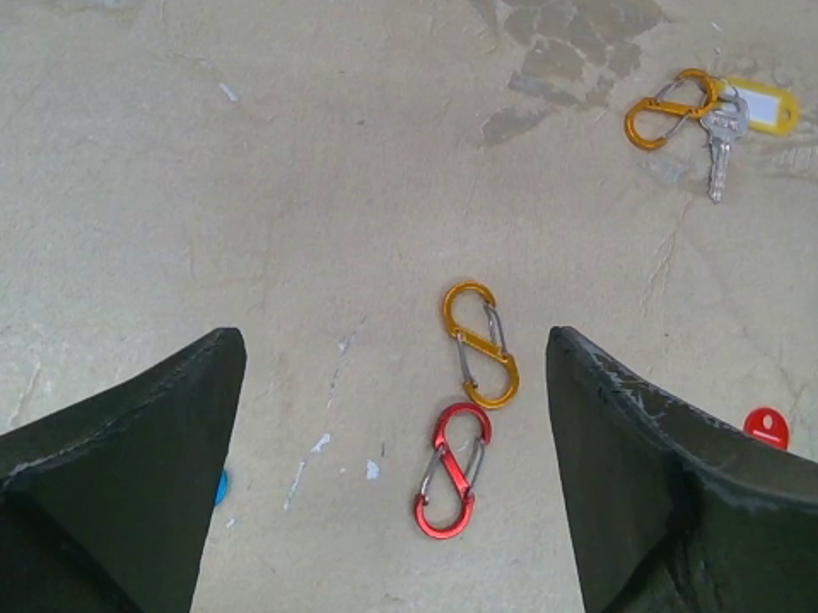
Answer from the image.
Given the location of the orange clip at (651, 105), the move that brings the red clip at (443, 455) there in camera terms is 0.096 meters to the right, 0.143 meters up and 0.050 meters forward.
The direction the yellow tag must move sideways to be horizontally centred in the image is left.
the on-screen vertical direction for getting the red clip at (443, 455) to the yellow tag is up
